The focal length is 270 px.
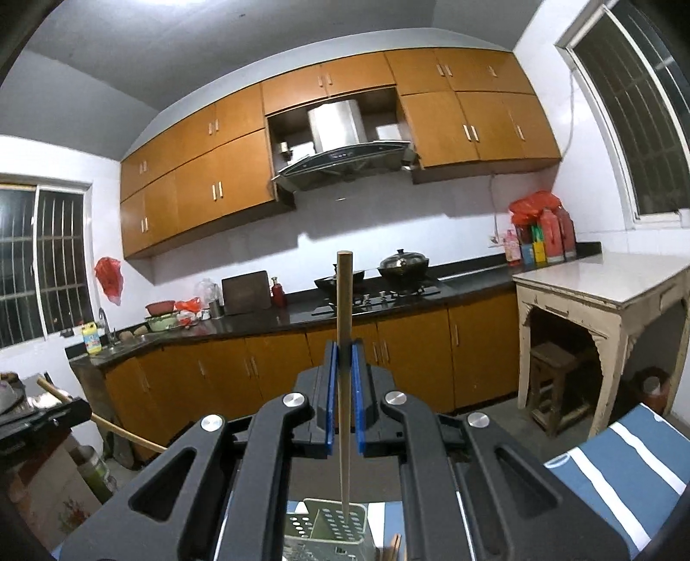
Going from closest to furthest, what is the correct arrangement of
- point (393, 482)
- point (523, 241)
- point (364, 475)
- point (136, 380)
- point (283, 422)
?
point (283, 422)
point (393, 482)
point (364, 475)
point (136, 380)
point (523, 241)

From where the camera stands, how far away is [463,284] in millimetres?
1437

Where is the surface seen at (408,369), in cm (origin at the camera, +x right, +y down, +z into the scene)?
(34.3, 48.1, 135.1)

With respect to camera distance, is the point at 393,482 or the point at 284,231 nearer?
the point at 393,482

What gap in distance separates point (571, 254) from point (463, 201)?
904 mm

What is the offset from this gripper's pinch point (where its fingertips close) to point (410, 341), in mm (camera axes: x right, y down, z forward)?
(341, 280, 1203)

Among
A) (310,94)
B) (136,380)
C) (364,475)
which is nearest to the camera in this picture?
(364,475)

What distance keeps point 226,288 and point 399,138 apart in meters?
1.791

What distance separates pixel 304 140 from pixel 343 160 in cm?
65.4

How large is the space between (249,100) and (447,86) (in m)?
1.390

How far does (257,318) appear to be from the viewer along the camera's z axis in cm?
169.4

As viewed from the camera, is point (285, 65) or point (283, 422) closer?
point (283, 422)

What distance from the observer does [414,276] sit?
5.017 ft

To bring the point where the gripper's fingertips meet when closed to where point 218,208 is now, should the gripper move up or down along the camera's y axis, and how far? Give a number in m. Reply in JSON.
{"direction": "up", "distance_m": 0.522}

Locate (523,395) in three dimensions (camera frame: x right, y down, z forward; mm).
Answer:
(1033, 663, 1177)

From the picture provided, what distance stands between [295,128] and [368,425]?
2.125 meters

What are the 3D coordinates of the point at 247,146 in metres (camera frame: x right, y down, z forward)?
(-0.650, -0.897, 1.551)

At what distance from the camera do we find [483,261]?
5.777 ft

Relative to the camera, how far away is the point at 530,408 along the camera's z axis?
1.061 meters

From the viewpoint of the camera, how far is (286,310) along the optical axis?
69.65 inches

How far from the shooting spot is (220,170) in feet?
5.228

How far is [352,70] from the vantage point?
4.631 feet

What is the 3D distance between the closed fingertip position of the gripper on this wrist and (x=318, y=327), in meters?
1.284

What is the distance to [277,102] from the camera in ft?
4.925

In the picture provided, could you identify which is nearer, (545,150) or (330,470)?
(330,470)

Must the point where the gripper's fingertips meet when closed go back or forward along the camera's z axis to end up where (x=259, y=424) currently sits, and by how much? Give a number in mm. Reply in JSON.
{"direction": "back", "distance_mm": 67}

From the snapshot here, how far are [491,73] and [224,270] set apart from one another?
8.635 ft
